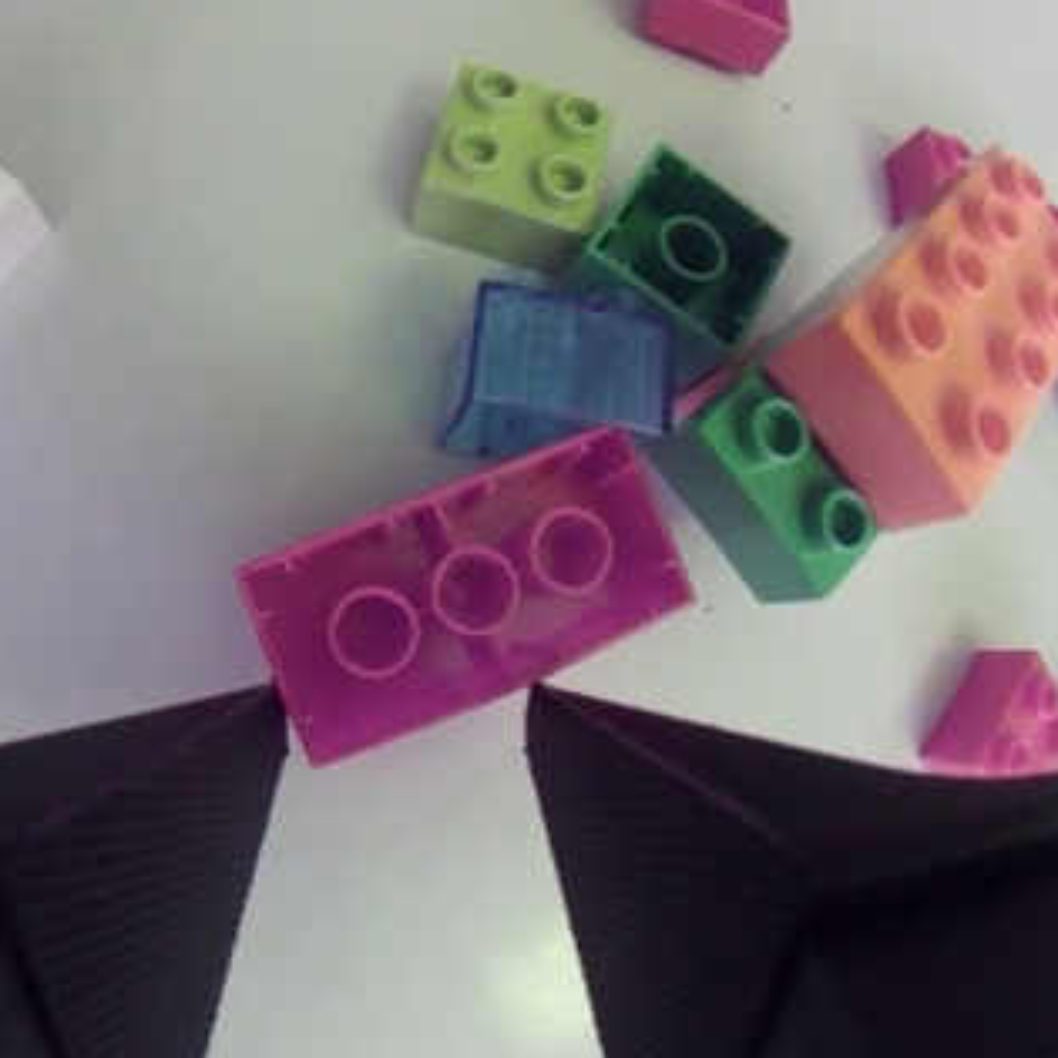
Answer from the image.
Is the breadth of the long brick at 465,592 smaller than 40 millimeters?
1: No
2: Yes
2

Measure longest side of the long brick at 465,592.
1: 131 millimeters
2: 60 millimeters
2

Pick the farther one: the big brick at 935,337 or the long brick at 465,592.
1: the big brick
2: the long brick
2

